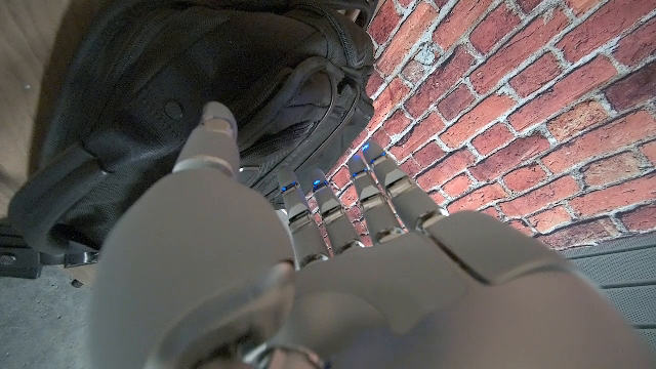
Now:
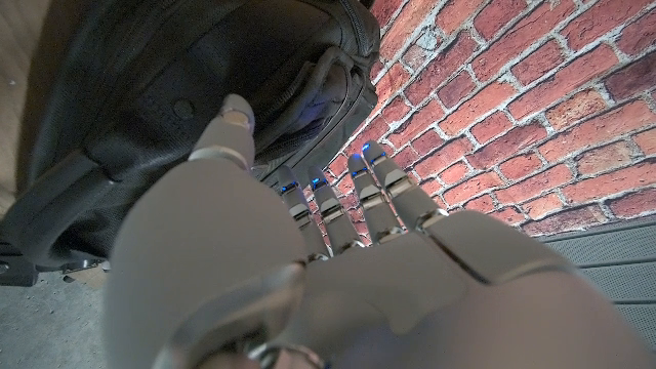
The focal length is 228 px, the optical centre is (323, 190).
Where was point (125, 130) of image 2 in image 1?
[119, 126]
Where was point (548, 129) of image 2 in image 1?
[551, 140]
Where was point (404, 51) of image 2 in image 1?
[403, 66]
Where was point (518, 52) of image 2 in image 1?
[514, 65]
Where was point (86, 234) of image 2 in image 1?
[86, 228]
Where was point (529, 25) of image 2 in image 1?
[524, 39]
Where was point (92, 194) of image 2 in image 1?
[87, 182]
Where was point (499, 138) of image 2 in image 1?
[501, 150]
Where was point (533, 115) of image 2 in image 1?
[534, 126]
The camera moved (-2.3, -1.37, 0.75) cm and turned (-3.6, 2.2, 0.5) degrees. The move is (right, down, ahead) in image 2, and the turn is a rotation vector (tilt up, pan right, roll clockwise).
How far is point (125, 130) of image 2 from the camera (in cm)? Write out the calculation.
In image 1: (119, 126)
Lens distortion: small
Corrected for the turn = (119, 126) rotated by (3.6, -2.2, -0.5) degrees = (98, 109)
Disparity in x = 98 - 125 = -27 px
Pixels from centre = 98 - 323 = -225 px
Depth = (focal length · move right - pixels from centre · move ahead) / disparity = (228 · (-2.3) - (-225) · 0.75) / (-27) = (-524.4 - (-168.75)) / (-27) = -355.65 / (-27) = 13.2 cm
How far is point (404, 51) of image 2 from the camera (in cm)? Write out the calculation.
In image 1: (403, 66)
Lens distortion: small, but non-square pixels can throw off triangulation
Estimated depth ≈ 61.9 cm
